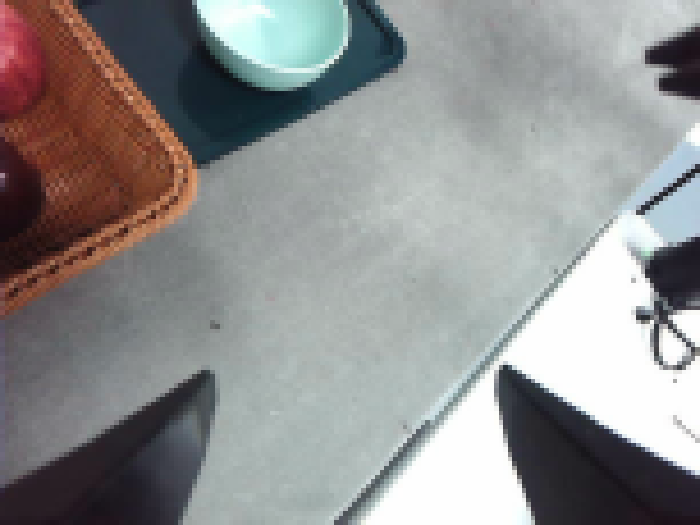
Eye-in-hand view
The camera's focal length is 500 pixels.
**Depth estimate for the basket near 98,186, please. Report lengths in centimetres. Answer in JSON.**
{"result_cm": 33.5}

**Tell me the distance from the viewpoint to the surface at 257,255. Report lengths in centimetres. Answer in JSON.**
{"result_cm": 37.0}

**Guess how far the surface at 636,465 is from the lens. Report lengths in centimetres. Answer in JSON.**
{"result_cm": 7.7}

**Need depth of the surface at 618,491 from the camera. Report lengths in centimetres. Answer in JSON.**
{"result_cm": 7.3}

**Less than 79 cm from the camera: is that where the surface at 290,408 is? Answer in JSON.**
{"result": true}

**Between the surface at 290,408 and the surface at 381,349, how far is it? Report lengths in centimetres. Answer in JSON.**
{"result_cm": 8.3}

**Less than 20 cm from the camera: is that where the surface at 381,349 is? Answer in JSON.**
{"result": false}

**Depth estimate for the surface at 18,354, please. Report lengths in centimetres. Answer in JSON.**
{"result_cm": 29.6}

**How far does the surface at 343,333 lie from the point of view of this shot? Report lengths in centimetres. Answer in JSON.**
{"result_cm": 37.7}

